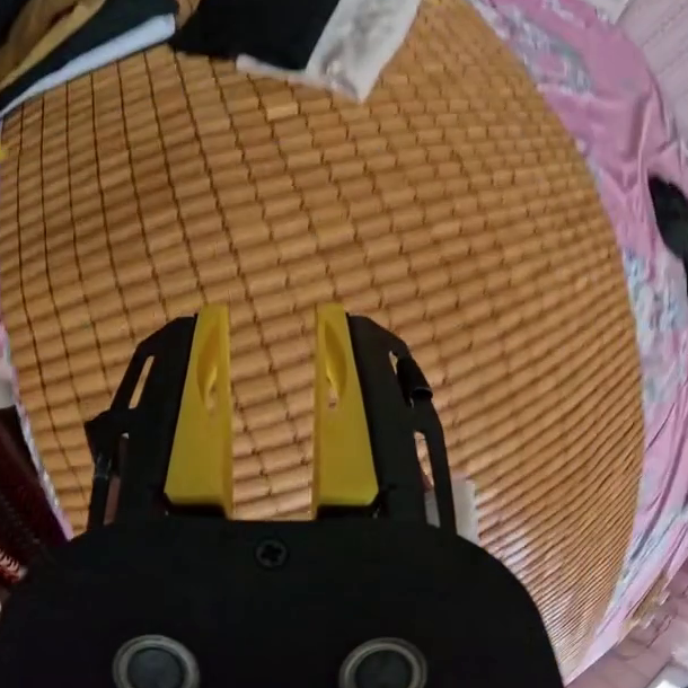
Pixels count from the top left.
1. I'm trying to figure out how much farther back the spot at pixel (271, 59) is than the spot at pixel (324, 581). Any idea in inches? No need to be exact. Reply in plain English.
About 8 inches.
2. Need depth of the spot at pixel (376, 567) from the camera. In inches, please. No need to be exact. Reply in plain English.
2 inches.
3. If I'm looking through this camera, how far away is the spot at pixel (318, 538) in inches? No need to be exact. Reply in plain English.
2 inches.
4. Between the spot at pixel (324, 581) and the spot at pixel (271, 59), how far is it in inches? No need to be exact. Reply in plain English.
Best guess: 16 inches.
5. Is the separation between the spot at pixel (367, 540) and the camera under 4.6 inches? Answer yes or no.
yes
